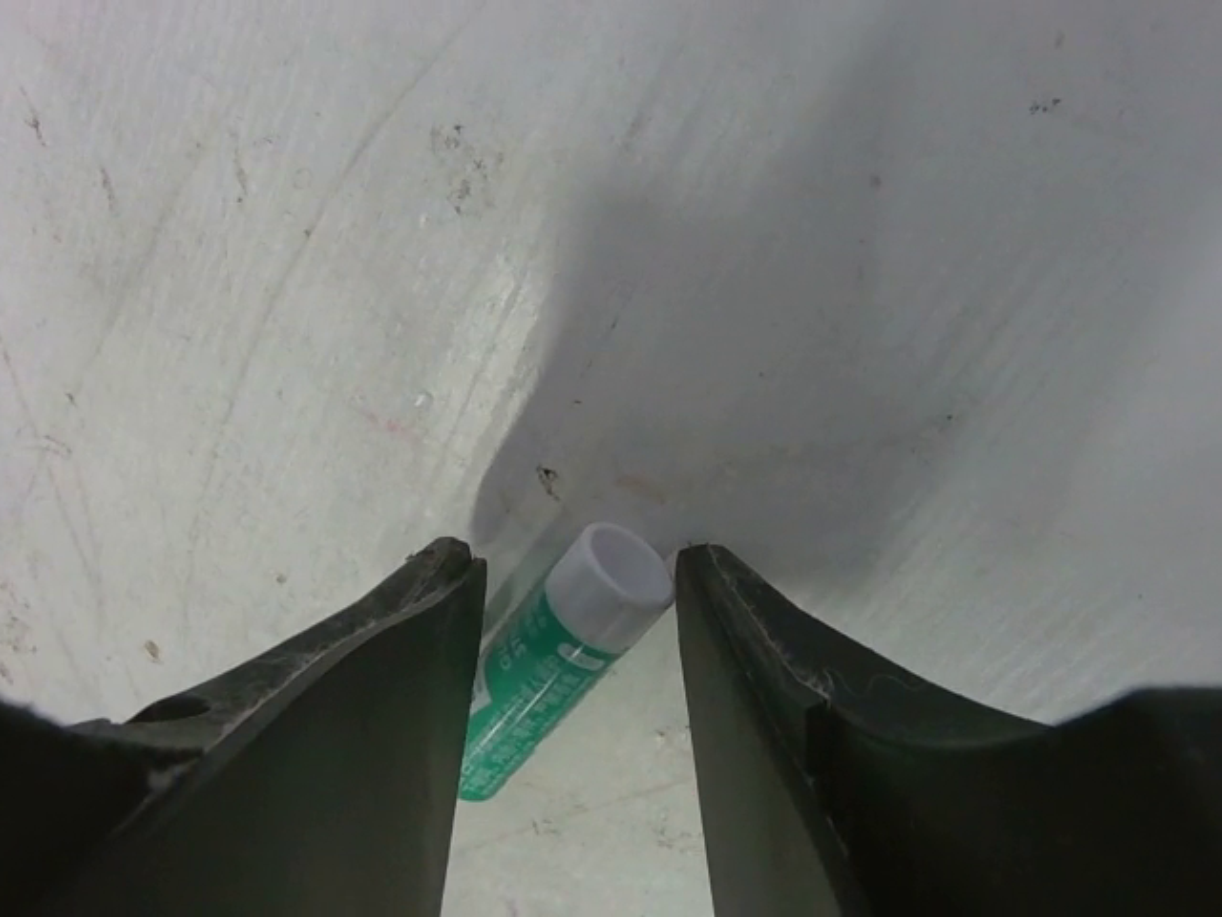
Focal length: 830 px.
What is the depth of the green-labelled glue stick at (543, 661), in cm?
14.2
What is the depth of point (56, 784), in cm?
3.6
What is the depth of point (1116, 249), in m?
0.12
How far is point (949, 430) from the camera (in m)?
0.13
